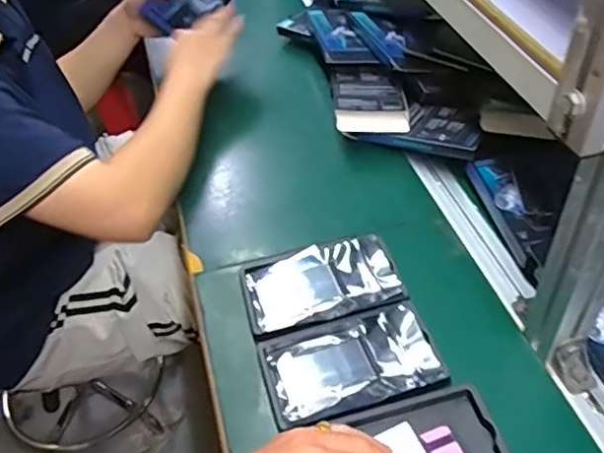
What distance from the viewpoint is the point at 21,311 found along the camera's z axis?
813 millimetres

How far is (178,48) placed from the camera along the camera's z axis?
79.8 centimetres

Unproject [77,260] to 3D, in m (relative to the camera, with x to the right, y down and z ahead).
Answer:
(-0.309, 0.047, 0.845)

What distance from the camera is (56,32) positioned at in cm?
140.2

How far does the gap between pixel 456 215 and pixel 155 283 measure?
429 mm

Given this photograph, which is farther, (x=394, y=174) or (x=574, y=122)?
(x=394, y=174)

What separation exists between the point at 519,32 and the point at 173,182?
0.404 m

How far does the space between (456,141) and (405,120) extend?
78mm

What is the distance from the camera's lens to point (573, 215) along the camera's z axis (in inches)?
17.62

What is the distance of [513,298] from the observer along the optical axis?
0.600 m

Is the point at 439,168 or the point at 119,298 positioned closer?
the point at 439,168

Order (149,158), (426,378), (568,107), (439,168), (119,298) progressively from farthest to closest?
(119,298) > (439,168) > (149,158) > (426,378) > (568,107)

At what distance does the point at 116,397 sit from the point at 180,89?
72.5 centimetres

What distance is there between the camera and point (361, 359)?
556 mm

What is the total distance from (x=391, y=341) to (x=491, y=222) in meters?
0.197

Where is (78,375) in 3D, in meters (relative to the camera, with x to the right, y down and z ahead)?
(-0.326, 0.218, 0.897)

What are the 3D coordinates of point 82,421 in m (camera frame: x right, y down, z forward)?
(-0.426, 0.381, 1.197)

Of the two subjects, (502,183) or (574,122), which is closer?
(574,122)

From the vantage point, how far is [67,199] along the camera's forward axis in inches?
24.90

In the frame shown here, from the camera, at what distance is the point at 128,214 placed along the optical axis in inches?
26.29

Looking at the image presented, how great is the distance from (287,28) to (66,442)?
87.2 cm

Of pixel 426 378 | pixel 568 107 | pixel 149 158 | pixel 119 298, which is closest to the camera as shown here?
pixel 568 107

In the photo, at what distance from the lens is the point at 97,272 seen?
2.848 feet
